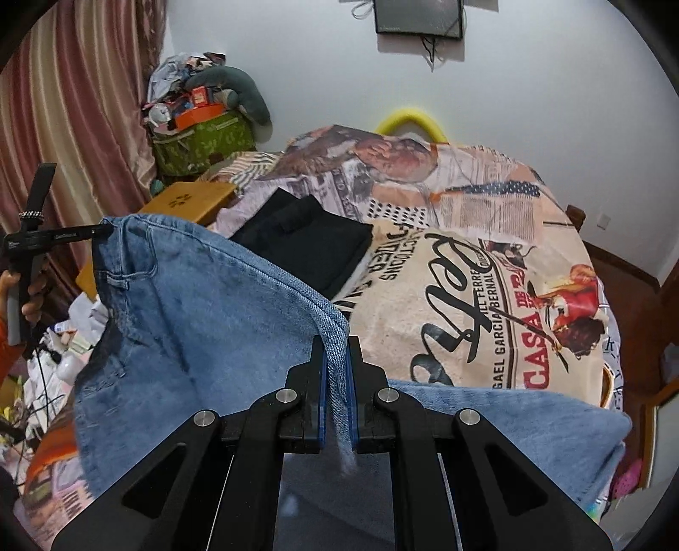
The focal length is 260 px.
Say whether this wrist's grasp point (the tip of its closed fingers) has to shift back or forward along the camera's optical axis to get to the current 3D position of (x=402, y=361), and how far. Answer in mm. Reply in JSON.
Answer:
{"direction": "forward", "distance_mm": 124}

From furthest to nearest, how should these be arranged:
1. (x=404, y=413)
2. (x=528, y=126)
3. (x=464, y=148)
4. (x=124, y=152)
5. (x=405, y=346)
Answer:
(x=124, y=152)
(x=528, y=126)
(x=464, y=148)
(x=405, y=346)
(x=404, y=413)

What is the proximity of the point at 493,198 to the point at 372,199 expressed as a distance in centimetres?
24.9

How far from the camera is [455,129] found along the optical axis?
1.033 m

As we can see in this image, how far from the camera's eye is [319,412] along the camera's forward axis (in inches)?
2.88

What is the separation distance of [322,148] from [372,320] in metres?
0.489

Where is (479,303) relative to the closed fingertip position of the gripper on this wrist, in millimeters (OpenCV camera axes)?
(170, -12, 139)

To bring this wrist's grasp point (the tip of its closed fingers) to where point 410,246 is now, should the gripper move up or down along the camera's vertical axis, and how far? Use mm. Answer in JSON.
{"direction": "up", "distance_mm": 89}

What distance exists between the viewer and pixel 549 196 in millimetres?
366

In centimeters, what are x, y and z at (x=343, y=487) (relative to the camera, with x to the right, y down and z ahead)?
(0.6, 9.9, 9.8)

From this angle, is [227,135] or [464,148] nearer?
[464,148]

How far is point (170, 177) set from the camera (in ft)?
4.800

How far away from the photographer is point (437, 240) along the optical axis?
1.241 ft

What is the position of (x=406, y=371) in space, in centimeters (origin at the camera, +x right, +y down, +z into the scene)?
(7.7, 9.2, 25.1)

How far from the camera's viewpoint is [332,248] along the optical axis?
0.432 m

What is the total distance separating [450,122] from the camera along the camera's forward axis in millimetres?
1020

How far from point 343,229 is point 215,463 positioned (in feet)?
1.447

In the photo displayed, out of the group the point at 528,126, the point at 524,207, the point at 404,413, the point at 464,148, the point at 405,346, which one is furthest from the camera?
the point at 528,126

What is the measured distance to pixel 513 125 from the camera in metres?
0.862

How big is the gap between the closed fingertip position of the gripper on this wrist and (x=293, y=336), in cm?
3.1

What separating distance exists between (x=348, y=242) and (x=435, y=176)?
260mm

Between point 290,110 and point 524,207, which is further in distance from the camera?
point 290,110

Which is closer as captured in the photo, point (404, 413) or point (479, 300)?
point (404, 413)

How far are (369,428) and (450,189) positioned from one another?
0.517 meters

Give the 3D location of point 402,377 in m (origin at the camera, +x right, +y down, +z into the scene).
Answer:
(0.072, 0.097, 0.249)

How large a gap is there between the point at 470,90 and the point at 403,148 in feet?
2.638

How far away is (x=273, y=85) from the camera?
3.939ft
